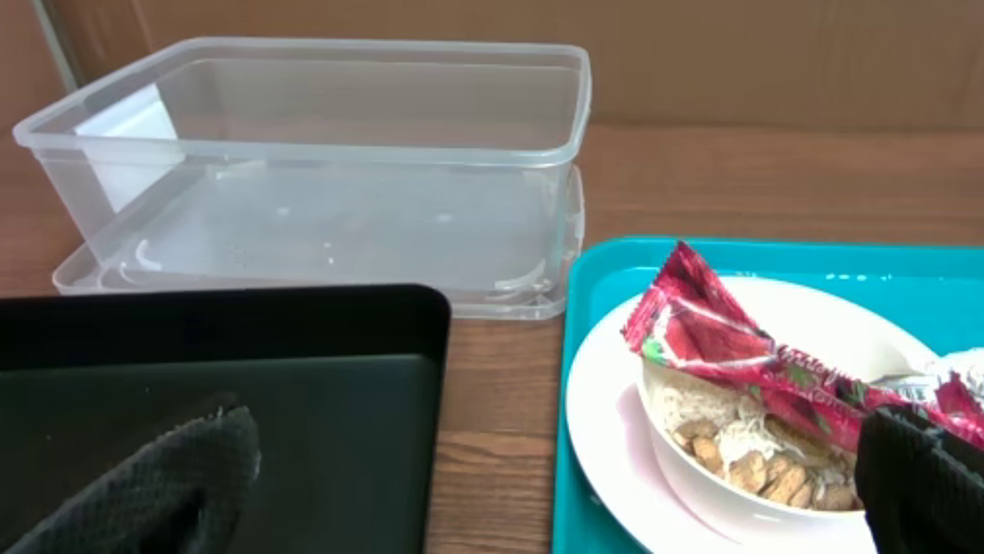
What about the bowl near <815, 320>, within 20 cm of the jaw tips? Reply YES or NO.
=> NO
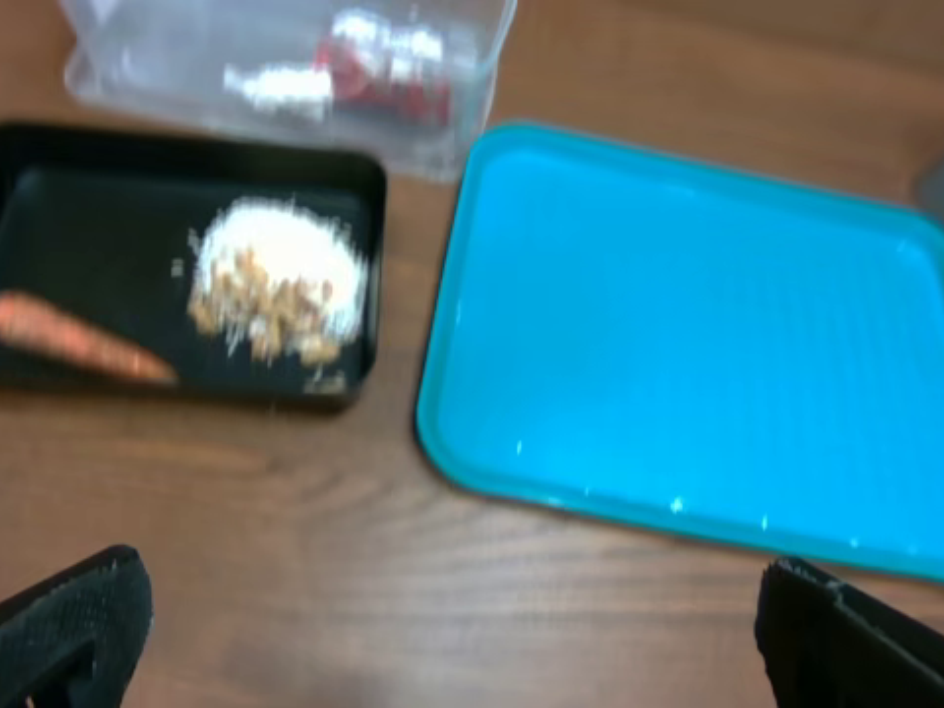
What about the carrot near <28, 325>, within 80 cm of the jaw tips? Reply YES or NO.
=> YES
